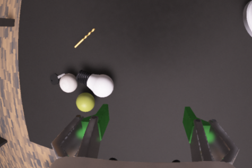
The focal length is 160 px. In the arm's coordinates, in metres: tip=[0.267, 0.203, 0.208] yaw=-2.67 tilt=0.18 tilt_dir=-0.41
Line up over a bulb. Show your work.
Bulb: pixel (97, 83)
Going straight down, the gripper lands at: (155, 84)
Gap right in the picture ≈ -0.104 m
Gap up in the picture ≈ 0.006 m
Picture right, in the arm's axes = (cos(yaw), sin(yaw)) = (cos(-2.67), sin(-2.67)) = (-0.891, -0.454)
Picture up, in the arm's axes = (-sin(yaw), cos(yaw)) = (0.454, -0.891)
Move = gap right × picture right + gap up × picture up = -0.104 × (-0.891, -0.454) + 0.006 × (0.454, -0.891) = (0.095, 0.042) m
Target = tip + move = (0.267, 0.203) + (0.095, 0.042) = (0.362, 0.245) m
Length of the move = √(0.095² + 0.042²) = 0.104 m
Already lined up (within 0.02 m)? 0.104 ≥ 0.02, so no
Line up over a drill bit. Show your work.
Drill bit: pixel (83, 39)
Going straight down, the gripper lands at: (155, 84)
Gap right in the picture ≈ -0.150 m
Gap up in the picture ≈ 0.088 m
Picture right, in the arm's axes = (cos(yaw), sin(yaw)) = (cos(-2.67), sin(-2.67)) = (-0.891, -0.454)
Picture up, in the arm's axes = (-sin(yaw), cos(yaw)) = (0.454, -0.891)
Move = gap right × picture right + gap up × picture up = -0.150 × (-0.891, -0.454) + 0.088 × (0.454, -0.891) = (0.174, -0.010) m
Target = tip + move = (0.267, 0.203) + (0.174, -0.010) = (0.441, 0.193) m
Length of the move = √(0.174² + (-0.010)²) = 0.174 m
Already lined up (within 0.02 m)? 0.174 ≥ 0.02, so no
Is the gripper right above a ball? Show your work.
Ball: pixel (85, 102)
Going straight down, the gripper lands at: (155, 84)
Gap right in the picture ≈ -0.132 m
Gap up in the picture ≈ -0.035 m
Picture right, in the arm's axes = (cos(yaw), sin(yaw)) = (cos(-2.67), sin(-2.67)) = (-0.891, -0.454)
Picture up, in the arm's axes = (-sin(yaw), cos(yaw)) = (0.454, -0.891)
Move = gap right × picture right + gap up × picture up = -0.132 × (-0.891, -0.454) + (-0.035) × (0.454, -0.891) = (0.102, 0.091) m
Target = tip + move = (0.267, 0.203) + (0.102, 0.091) = (0.369, 0.294) m
Length of the move = √(0.102² + 0.091²) = 0.137 m
Lined up (within 0.02 m)? 0.137 ≥ 0.02, so no
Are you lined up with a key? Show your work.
Key: pixel (55, 79)
Going straight down, the gripper lands at: (155, 84)
Gap right in the picture ≈ -0.230 m
Gap up in the picture ≈ 0.002 m
Picture right, in the arm's axes = (cos(yaw), sin(yaw)) = (cos(-2.67), sin(-2.67)) = (-0.891, -0.454)
Picture up, in the arm's axes = (-sin(yaw), cos(yaw)) = (0.454, -0.891)
Move = gap right × picture right + gap up × picture up = -0.230 × (-0.891, -0.454) + 0.002 × (0.454, -0.891) = (0.206, 0.103) m
Target = tip + move = (0.267, 0.203) + (0.206, 0.103) = (0.473, 0.306) m
Length of the move = √(0.206² + 0.103²) = 0.230 m
Lined up (within 0.02 m)? 0.230 ≥ 0.02, so no
